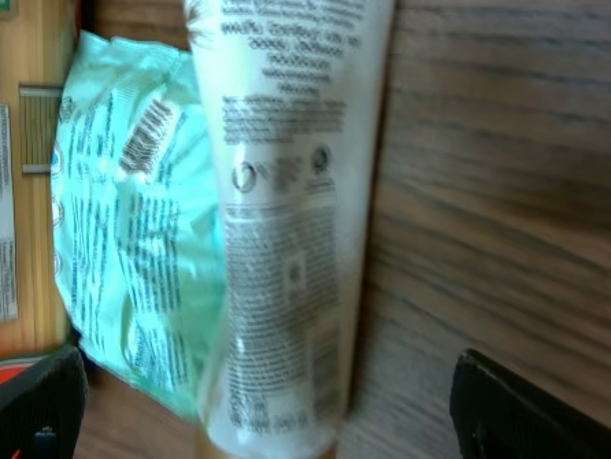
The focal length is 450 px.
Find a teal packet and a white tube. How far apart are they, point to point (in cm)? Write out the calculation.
Teal packet: at (137, 224), depth ≈ 14.9 cm
White tube: at (289, 22), depth ≈ 10.3 cm
Difference in the image plane ≈ 6.8 cm
Depth difference = 14.9 - 10.3 = 4.6 cm
Total distance = sqrt(difference in the image plane^2 + depth difference^2) = sqrt(6.8^2 + 4.6^2) = 8.2 cm
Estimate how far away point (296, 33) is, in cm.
10.4
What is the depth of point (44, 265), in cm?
16.9
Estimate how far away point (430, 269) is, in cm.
14.0
